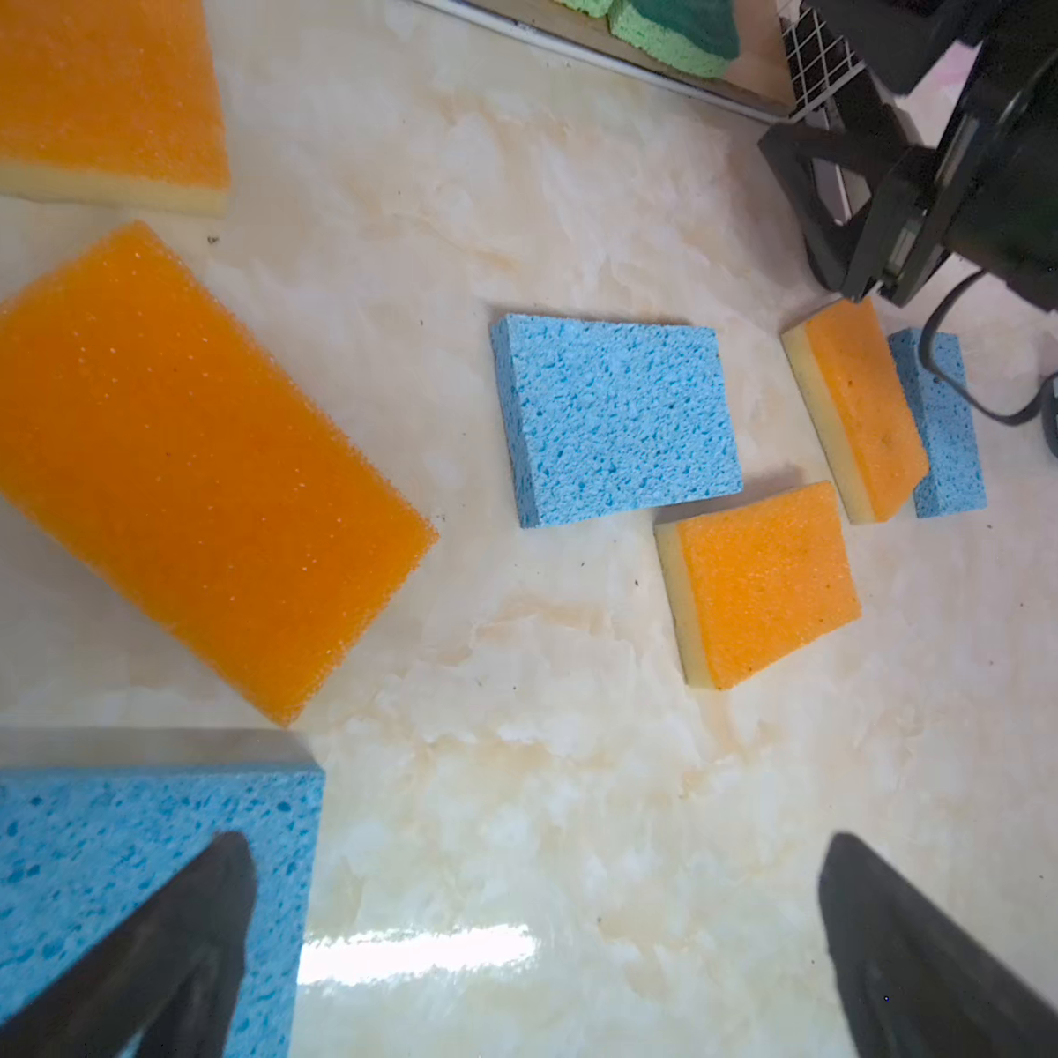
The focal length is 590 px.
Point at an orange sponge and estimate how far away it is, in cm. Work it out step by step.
Pixel: (860, 413)
Opposite edges: (822, 310), (898, 511)
Size in pixels = sqrt((898 - 822)**2 + (511 - 310)**2) = 215 px
Real size ~ 11.7 cm
Distance from the camera = focal length * real size / size in pixels = 590 * 11.7 / 215 = 32.1 cm
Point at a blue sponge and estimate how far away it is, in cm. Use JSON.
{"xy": [120, 880], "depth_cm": 13.9}
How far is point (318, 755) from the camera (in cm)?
18.1
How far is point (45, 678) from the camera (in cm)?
14.9
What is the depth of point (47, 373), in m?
0.14
